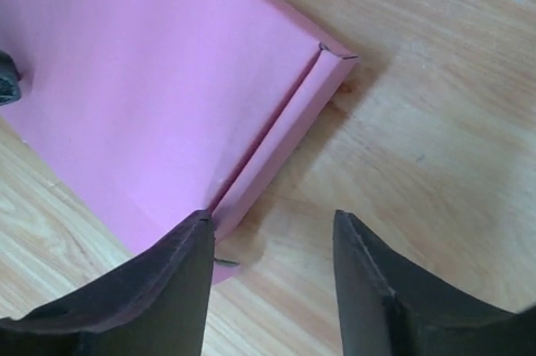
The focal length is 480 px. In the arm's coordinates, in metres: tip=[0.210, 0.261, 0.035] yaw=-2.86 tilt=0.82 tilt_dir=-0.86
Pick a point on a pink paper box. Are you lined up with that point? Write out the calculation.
Pink paper box: at (184, 75)
Going straight down, the gripper lands at: (283, 207)
Error right in the picture: about -0.020 m
Error up in the picture: about 0.046 m
Picture right, in the arm's axes = (cos(yaw), sin(yaw)) = (cos(-2.86), sin(-2.86)) = (-0.961, -0.278)
Picture up, in the arm's axes = (-sin(yaw), cos(yaw)) = (0.278, -0.961)
Move = error right * picture right + error up * picture up = -0.020 * (-0.961, -0.278) + 0.046 * (0.278, -0.961) = (0.032, -0.039) m
New position = tip + move = (0.210, 0.261) + (0.032, -0.039) = (0.242, 0.222) m
Distance to move = sqrt(0.032^2 + (-0.039)^2) = 0.050 m
Lined up (within 0.02 m)? 0.050 >= 0.02, so no
